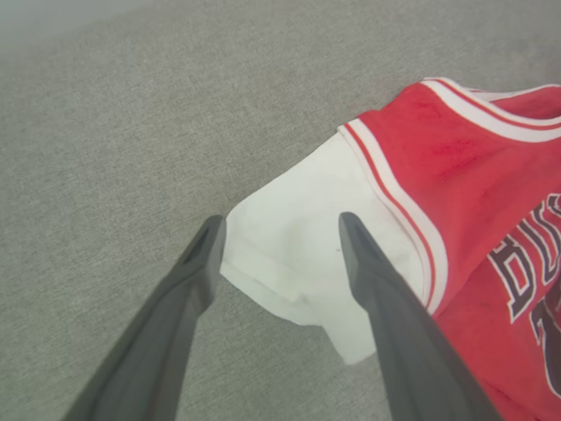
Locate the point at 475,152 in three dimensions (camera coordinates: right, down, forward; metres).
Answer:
(0.139, -0.041, 0.194)

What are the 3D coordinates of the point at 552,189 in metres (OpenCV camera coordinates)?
(0.185, -0.014, 0.179)

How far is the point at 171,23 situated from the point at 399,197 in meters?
0.236

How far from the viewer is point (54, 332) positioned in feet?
0.561

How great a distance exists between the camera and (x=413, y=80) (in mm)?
226

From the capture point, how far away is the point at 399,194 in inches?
7.43

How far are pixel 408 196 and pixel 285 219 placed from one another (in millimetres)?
84

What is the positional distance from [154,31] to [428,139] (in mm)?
238

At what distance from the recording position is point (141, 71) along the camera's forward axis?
0.730 feet

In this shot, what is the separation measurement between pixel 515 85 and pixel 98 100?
344mm

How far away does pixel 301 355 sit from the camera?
0.175 metres

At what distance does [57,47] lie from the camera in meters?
0.233

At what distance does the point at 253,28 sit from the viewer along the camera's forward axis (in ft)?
0.780

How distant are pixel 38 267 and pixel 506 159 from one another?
31.4cm

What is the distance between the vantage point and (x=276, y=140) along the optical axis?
0.676ft

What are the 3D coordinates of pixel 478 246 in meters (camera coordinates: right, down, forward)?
(0.120, 0.022, 0.166)

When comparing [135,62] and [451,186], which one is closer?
[451,186]

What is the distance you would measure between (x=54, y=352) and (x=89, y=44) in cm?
23.0

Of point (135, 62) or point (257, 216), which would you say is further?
point (135, 62)

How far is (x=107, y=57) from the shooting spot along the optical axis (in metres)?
0.228

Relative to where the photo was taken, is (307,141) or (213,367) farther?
(307,141)
